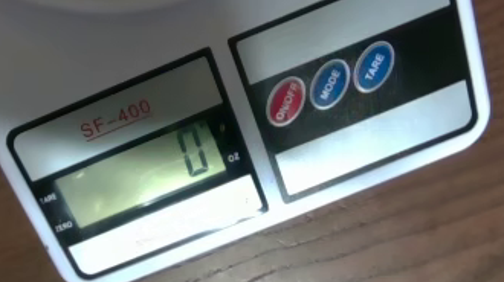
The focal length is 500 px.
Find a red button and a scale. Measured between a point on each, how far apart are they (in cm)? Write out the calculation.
Red button: at (284, 104), depth ≈ 15.4 cm
Scale: at (190, 116), depth ≈ 15.3 cm
Difference across the image ≈ 3.0 cm
Depth difference = 15.4 - 15.3 = 0.1 cm
Distance = sqrt(difference across the image^2 + depth difference^2) = sqrt(3.0^2 + 0.1^2) = 3.0 cm
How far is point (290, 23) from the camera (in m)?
0.15
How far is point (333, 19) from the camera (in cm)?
14.6
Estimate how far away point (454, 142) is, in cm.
16.1
